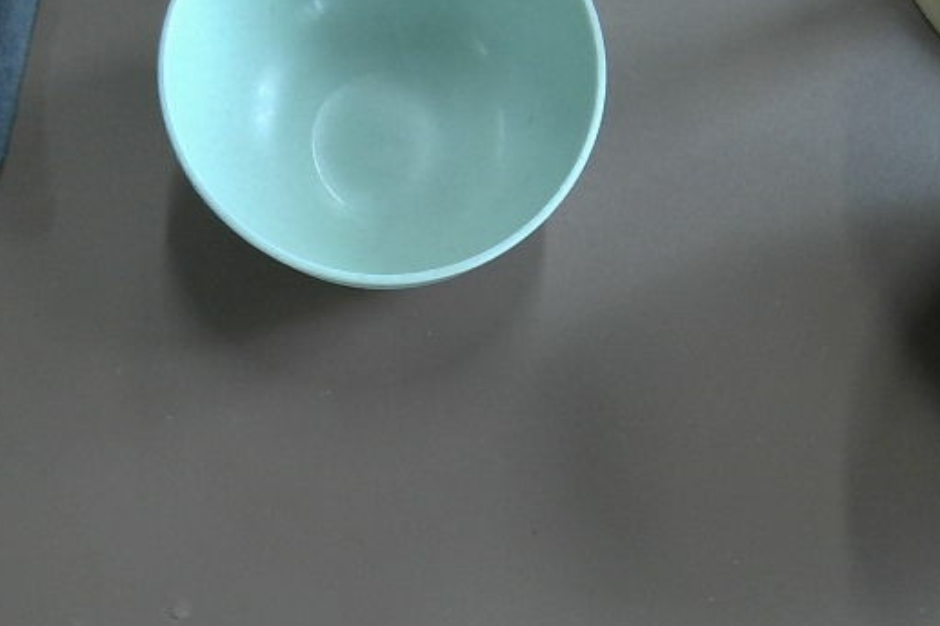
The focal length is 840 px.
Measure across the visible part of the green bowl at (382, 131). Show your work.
Physical span ≈ 12.6 cm
Edge pixels: (170, 134), (595, 134)
Span in pixels = 595 - 170 = 425 px
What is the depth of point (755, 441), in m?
0.30
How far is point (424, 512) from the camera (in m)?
0.29
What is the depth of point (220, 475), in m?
0.29
